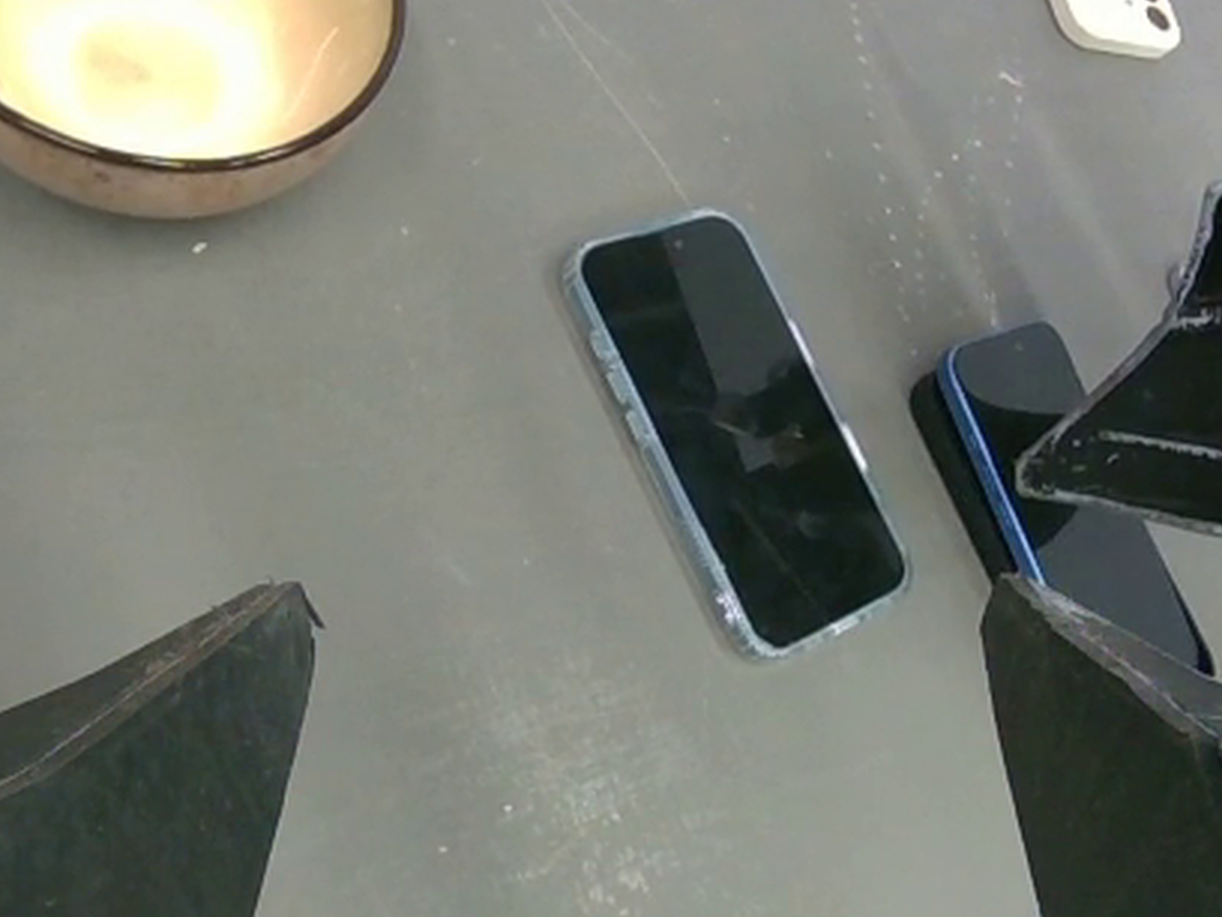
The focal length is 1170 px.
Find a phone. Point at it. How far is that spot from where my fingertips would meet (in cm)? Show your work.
Where the fingertips would meet: at (642, 611), depth ≈ 14.9 cm
Phone: at (750, 457), depth ≈ 38.7 cm
Forward = object depth − fingertip depth = 38.7 − 14.9 = 23.8 cm
Right of the fingertips ≈ 3.7 cm
Down from the fingertips ≈ -2.0 cm
Straight-line distance = √(forward² + right² + down²) = √(23.8² + 3.7² + (-2.0)²) = 24.2 cm
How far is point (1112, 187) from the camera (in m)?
0.54
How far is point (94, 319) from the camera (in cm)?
32.3
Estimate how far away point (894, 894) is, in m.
0.37
